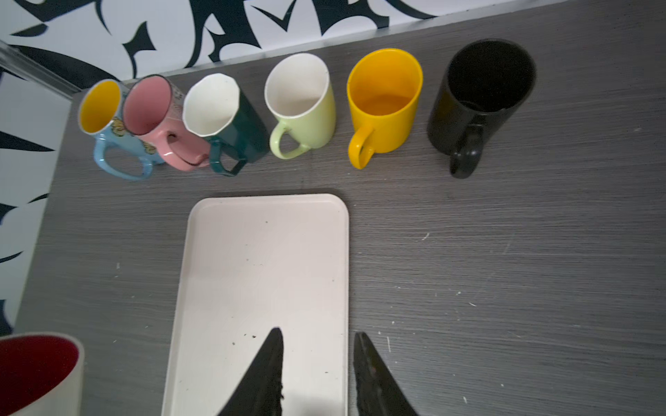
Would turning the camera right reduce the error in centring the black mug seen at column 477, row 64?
yes

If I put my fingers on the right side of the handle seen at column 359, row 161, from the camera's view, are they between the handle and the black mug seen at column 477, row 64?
yes

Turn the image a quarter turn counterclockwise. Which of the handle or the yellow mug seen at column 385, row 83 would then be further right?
the handle

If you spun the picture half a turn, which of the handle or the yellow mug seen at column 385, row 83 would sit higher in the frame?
the handle

